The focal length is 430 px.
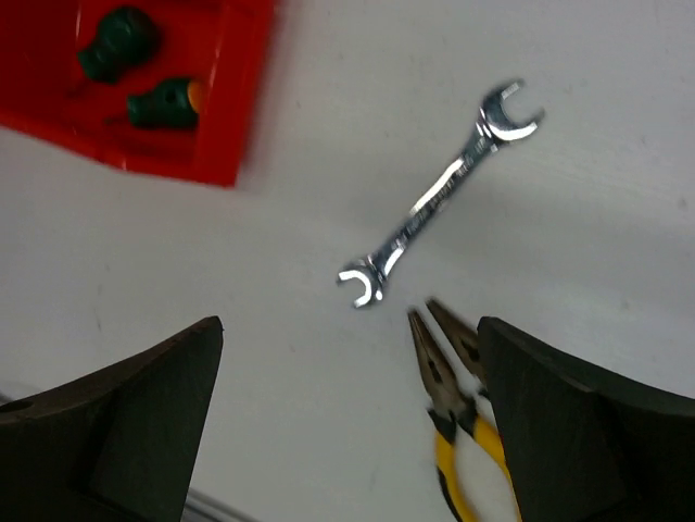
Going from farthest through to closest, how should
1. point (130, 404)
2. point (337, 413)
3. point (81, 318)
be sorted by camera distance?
point (81, 318) > point (337, 413) > point (130, 404)

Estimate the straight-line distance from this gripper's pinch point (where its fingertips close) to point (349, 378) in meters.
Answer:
0.169

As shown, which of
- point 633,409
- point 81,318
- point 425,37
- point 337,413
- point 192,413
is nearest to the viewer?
point 633,409

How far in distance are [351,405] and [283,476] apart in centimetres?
9.1

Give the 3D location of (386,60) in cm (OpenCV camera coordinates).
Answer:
(2.1, -12.6, 26.3)

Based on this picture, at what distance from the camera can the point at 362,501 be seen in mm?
323

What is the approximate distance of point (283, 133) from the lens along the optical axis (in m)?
0.288

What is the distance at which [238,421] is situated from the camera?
13.43 inches

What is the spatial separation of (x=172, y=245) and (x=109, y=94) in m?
0.120

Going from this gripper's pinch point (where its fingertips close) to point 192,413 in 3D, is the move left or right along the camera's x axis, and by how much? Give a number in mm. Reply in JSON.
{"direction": "left", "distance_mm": 44}

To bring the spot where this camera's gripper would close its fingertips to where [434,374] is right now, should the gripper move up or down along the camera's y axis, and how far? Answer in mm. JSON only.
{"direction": "down", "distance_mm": 49}

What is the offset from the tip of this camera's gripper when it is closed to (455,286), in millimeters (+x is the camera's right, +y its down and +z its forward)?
(68, -9, 127)

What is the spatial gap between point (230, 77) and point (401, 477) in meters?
0.293

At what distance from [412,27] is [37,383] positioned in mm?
441

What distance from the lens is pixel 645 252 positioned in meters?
0.243

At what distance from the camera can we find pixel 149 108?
27.5 cm

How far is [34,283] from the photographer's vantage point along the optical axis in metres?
0.374

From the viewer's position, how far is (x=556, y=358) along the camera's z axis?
10.3 centimetres

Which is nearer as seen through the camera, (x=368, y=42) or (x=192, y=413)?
(x=192, y=413)

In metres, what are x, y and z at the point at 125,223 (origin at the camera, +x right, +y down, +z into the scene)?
(-0.180, -0.032, 0.336)

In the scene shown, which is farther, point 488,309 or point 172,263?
point 172,263

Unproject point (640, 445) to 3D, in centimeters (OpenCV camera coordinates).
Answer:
(4.5, 2.8, 6.6)

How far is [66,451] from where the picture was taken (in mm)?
69

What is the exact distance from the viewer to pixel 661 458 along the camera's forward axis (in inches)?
2.42

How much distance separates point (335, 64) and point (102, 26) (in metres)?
0.154

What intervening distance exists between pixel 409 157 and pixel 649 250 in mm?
149
